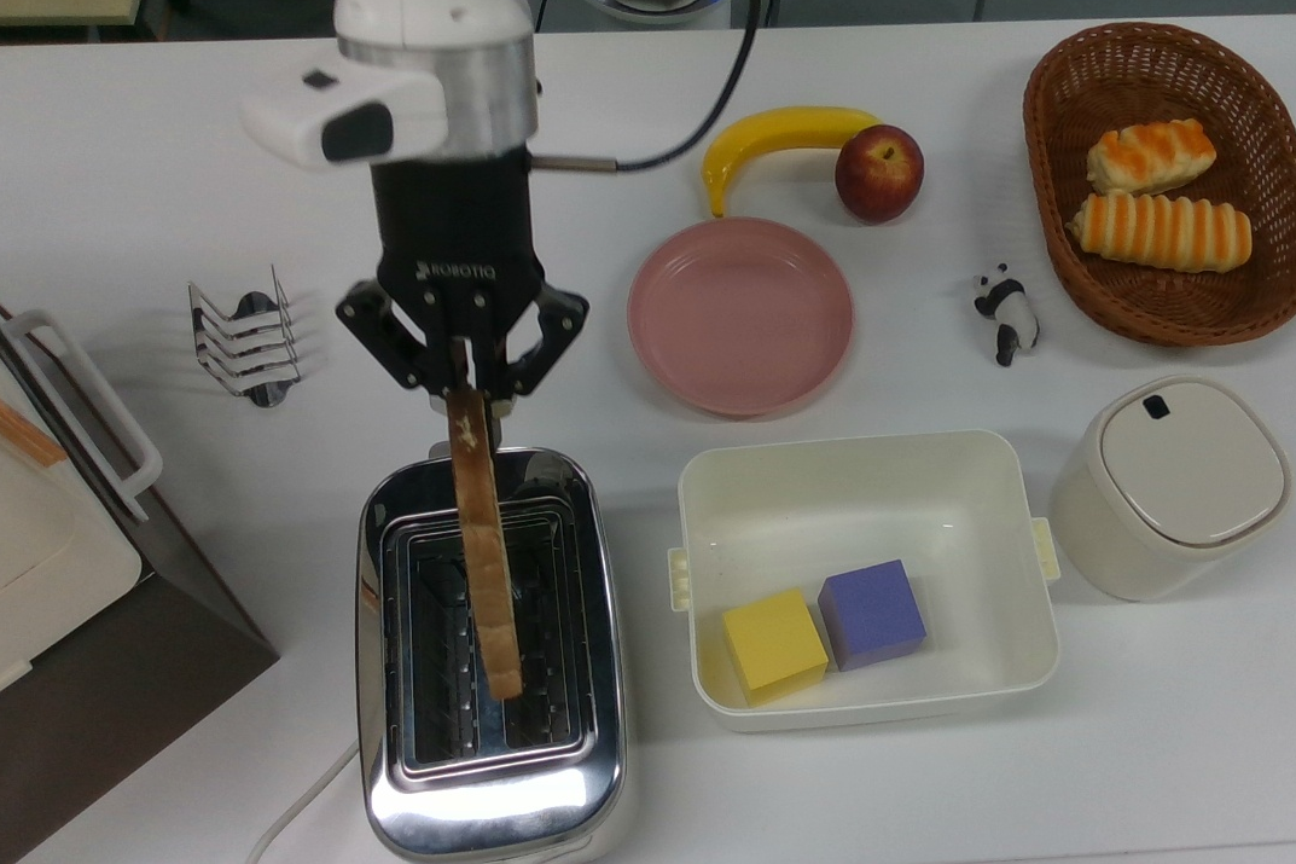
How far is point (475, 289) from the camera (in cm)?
54.6
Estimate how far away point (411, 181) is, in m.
0.497
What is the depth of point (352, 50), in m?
0.469
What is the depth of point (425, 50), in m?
0.459
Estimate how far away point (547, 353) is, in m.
0.570
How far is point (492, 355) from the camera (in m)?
0.566
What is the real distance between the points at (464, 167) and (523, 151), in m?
0.032
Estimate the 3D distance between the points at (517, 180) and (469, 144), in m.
0.039
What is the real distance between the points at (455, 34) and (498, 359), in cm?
17.4
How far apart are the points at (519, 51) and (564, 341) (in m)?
0.148
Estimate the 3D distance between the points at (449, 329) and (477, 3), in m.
0.172
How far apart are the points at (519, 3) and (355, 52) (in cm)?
7.5
